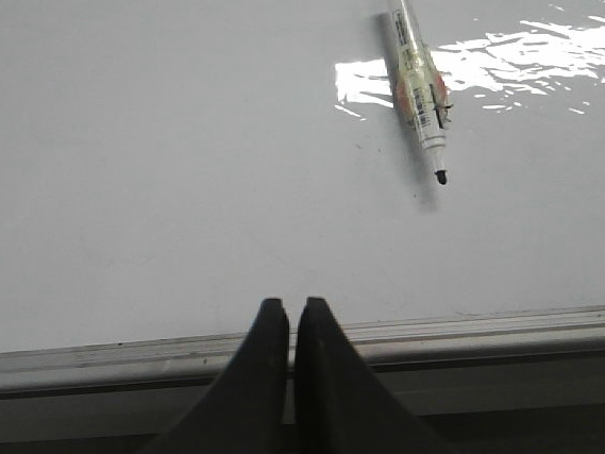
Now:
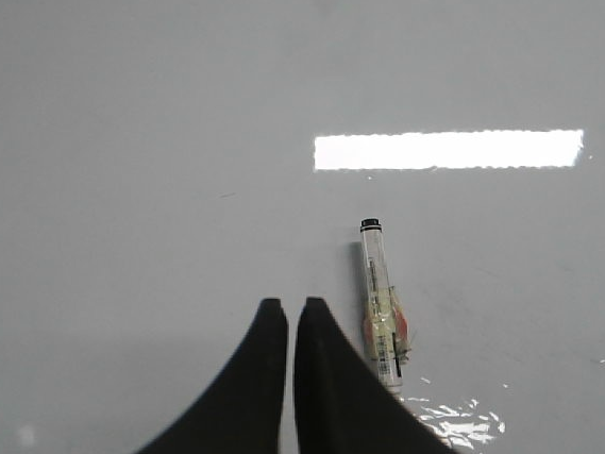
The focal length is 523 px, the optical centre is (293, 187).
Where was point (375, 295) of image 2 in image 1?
[406, 47]
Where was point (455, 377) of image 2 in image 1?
[507, 134]
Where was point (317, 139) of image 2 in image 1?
out of view
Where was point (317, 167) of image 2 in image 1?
out of view
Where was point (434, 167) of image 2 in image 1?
out of view
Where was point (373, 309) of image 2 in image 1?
[405, 64]
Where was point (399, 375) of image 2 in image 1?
[441, 127]
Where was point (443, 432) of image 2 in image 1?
[498, 189]
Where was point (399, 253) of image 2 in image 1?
[431, 17]
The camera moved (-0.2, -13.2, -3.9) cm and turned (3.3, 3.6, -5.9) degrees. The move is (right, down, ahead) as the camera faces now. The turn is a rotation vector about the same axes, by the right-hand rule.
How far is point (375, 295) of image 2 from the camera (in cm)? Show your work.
In image 1: (406, 47)
Lens distortion: small
With the camera's turn undone = (406, 47) rotated by (-3.3, -3.6, 5.9) degrees = (383, 91)
Disparity in y = 91 - 295 = -204 px
Pixels from centre = 91 - 187 = -96 px
Depth = (focal length · move down - pixels from centre · move ahead) / disparity = (523 · (-13.2) - (-96) · (-3.9)) / (-204) = (-6903.6 - 374.4) / (-204) = -7278 / (-204) = 35.7 cm
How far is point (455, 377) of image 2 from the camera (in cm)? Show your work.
In image 1: (507, 134)
Lens distortion: small
With the camera's turn undone = (507, 134) rotated by (-3.3, -3.6, 5.9) degrees = (472, 185)
Disparity in y = 185 - 377 = -192 px
Pixels from centre = 185 - 187 = -2 px
Depth = (focal length · move down - pixels from centre · move ahead) / disparity = (523 · (-13.2) - (-2) · (-3.9)) / (-192) = (-6903.6 - 7.8) / (-192) = -6911.4 / (-192) = 36.0 cm
